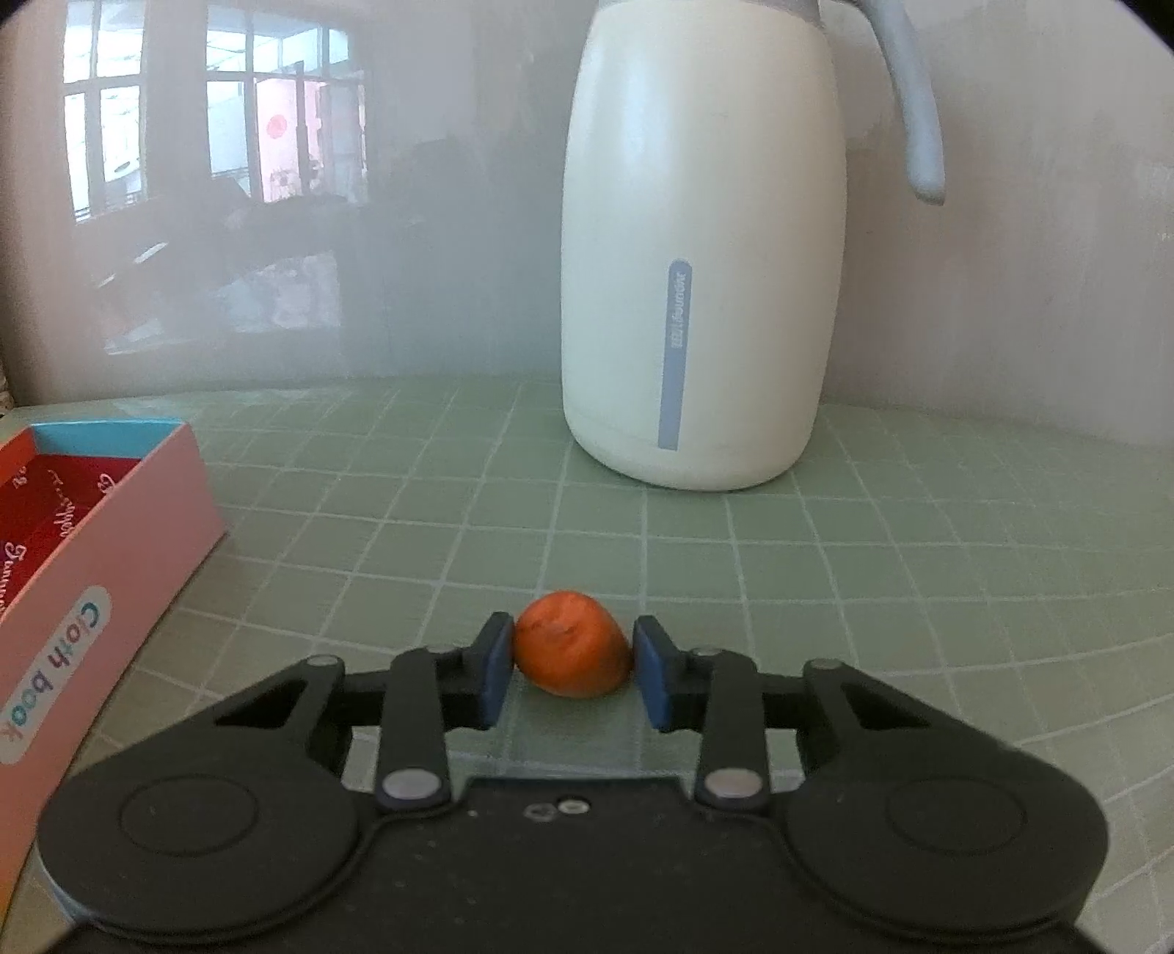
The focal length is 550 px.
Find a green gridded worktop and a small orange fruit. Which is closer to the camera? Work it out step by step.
Green gridded worktop: at (844, 558), depth ≈ 20.1 cm
Small orange fruit: at (571, 644), depth ≈ 14.4 cm
Depths: 14.4 < 20.1
Answer: small orange fruit
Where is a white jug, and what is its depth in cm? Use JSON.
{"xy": [705, 250], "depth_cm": 18.0}
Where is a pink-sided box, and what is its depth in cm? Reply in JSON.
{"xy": [111, 573], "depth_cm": 14.3}
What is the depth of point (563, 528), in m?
0.222
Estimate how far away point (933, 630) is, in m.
0.167
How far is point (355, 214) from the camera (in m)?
0.305
